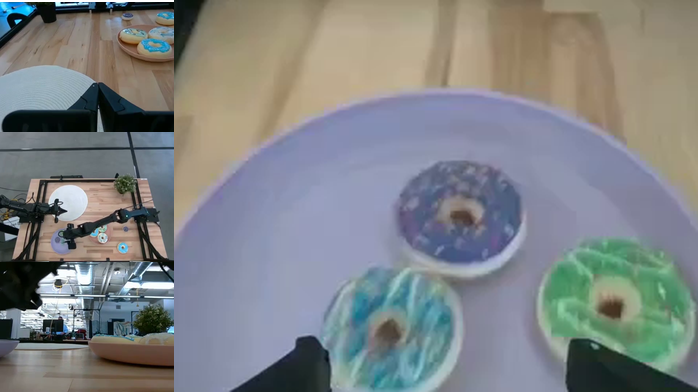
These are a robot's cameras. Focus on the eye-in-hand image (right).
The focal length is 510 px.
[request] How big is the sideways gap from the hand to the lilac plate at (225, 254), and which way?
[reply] 7.6 cm left
